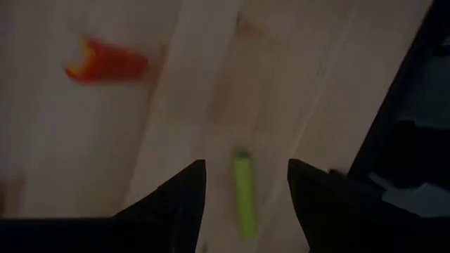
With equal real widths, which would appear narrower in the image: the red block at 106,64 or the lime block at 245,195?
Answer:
the lime block
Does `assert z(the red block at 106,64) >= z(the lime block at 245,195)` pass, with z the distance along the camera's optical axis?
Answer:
no
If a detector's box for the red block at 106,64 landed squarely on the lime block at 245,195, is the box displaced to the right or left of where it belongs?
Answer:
right
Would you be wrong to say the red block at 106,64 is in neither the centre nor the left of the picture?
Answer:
yes
